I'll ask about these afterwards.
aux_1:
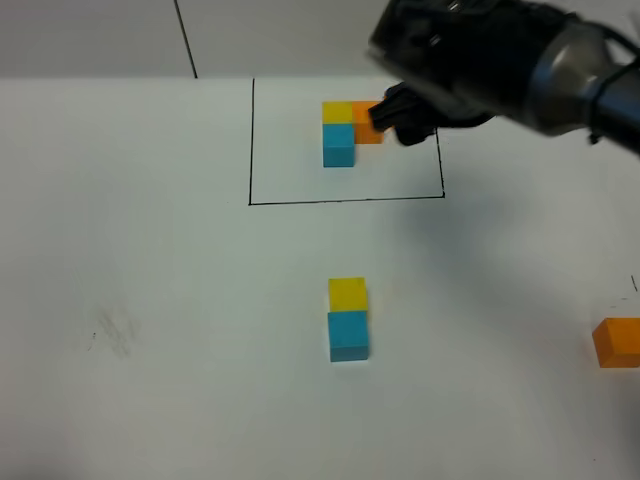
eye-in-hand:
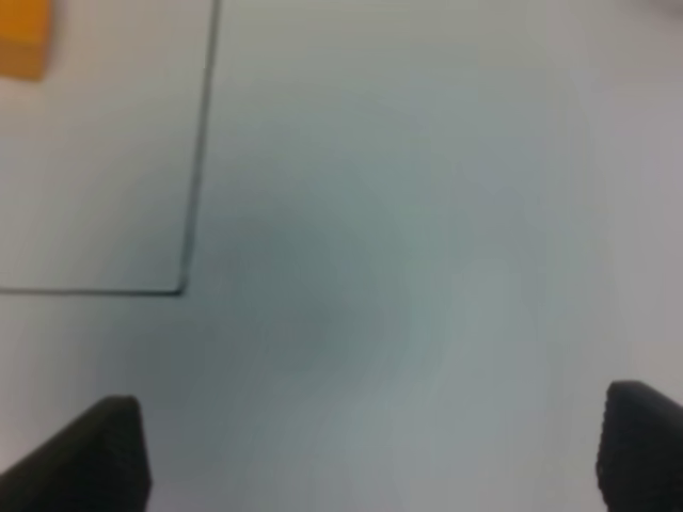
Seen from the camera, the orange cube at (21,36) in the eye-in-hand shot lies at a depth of 272 mm.
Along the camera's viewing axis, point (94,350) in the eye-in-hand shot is 290 mm out.
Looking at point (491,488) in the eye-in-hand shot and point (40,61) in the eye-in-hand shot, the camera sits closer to point (40,61) in the eye-in-hand shot.
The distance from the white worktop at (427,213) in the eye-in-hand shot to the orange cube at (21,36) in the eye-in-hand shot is 214 mm.
